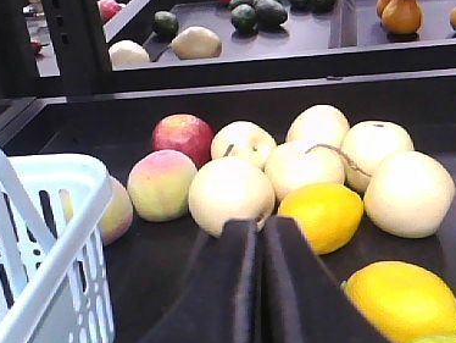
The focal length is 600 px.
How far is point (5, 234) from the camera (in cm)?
30.8
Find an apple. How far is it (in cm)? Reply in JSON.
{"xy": [183, 133], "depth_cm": 70.9}
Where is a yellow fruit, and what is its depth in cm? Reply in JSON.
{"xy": [327, 210], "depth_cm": 54.8}
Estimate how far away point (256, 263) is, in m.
0.099
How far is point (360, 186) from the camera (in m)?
0.620
